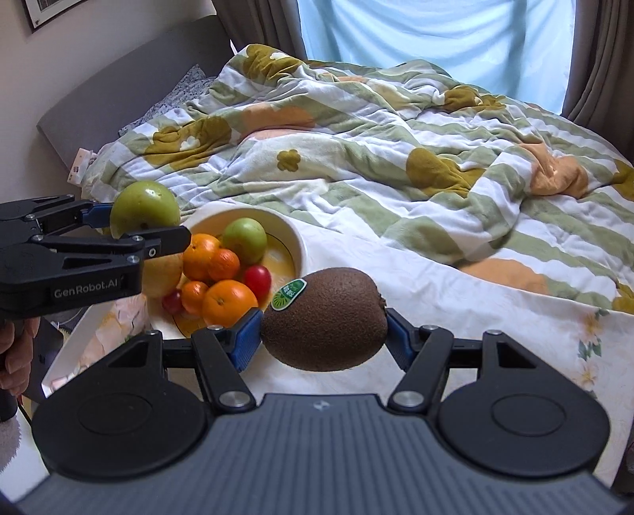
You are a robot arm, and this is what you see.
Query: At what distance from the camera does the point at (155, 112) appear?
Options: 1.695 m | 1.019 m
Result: 1.019 m
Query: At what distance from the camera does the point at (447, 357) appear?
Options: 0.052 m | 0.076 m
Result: 0.076 m
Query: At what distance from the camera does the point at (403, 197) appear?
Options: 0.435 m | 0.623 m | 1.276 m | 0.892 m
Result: 0.623 m
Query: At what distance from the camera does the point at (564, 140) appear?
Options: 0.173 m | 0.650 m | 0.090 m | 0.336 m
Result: 0.650 m
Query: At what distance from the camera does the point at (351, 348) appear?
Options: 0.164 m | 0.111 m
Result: 0.111 m
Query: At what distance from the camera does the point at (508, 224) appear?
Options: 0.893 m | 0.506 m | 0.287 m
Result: 0.506 m
